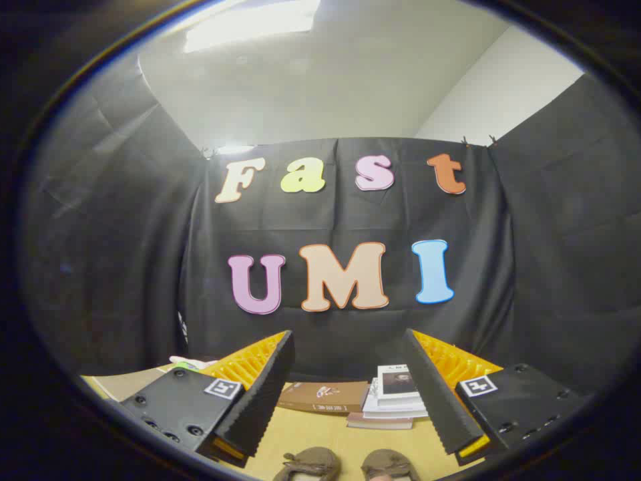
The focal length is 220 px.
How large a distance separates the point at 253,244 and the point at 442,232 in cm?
89.8

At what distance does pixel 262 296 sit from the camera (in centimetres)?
96.3

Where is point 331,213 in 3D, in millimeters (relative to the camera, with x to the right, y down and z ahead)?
(49, -145, 1016)

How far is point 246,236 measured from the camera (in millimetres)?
1074

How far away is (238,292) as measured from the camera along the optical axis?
991 millimetres

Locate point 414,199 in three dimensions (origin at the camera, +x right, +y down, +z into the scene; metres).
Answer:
(0.438, -0.229, 0.955)

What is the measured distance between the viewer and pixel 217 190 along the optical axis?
122.5cm

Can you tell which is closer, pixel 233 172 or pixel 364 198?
pixel 364 198

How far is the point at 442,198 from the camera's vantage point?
0.930 m

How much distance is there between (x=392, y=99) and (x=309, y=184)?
155.8 centimetres

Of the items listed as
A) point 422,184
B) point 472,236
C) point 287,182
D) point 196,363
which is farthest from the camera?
point 287,182

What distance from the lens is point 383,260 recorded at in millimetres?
901

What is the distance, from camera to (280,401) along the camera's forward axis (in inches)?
18.10

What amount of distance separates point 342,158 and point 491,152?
91.2cm

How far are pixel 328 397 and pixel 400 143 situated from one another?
138.3 centimetres

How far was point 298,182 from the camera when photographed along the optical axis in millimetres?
1115

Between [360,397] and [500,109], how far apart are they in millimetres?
1832

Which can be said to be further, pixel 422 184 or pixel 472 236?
pixel 422 184

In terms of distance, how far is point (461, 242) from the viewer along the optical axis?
84.3cm

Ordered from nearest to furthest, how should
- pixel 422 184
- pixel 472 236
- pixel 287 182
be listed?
pixel 472 236 → pixel 422 184 → pixel 287 182

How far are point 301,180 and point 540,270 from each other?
1.253 metres

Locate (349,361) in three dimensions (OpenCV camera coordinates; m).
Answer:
(0.104, 0.583, 0.784)

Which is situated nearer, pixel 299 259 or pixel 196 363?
pixel 196 363
